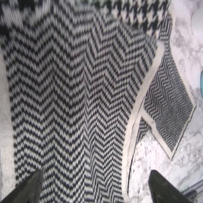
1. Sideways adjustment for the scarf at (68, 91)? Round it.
Left by 4 cm
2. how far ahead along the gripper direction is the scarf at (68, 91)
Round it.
About 10 cm
